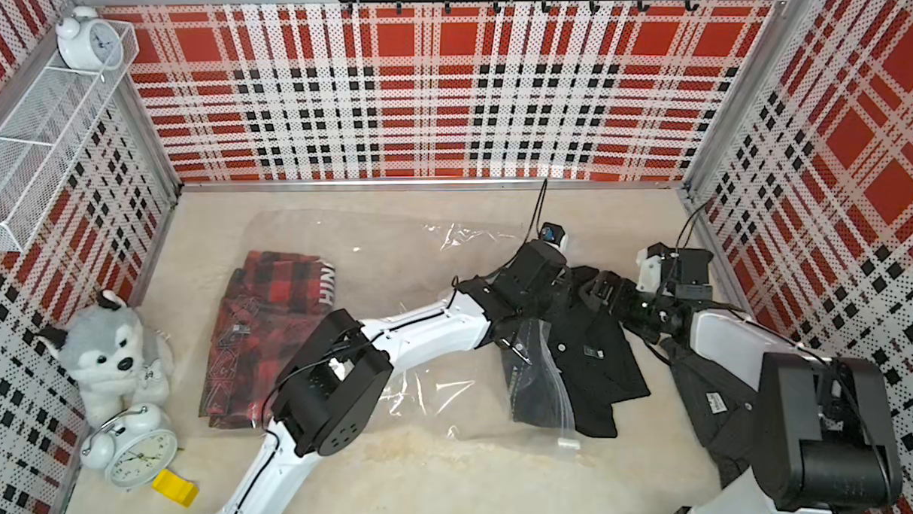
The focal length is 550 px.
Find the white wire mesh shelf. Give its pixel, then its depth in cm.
(0, 204), 69.4 cm
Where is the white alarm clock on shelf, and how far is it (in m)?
(86, 41), 0.813 m
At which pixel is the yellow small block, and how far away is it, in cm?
(171, 485), 81.5 cm
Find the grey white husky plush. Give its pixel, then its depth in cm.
(118, 363), 78.2 cm
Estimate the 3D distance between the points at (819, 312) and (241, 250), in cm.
104.2
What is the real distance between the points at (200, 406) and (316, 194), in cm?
54.6
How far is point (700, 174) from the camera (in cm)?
122.6
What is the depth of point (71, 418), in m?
0.91
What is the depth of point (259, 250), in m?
1.10
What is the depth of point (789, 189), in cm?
97.9
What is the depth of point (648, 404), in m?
0.91
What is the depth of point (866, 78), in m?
0.81
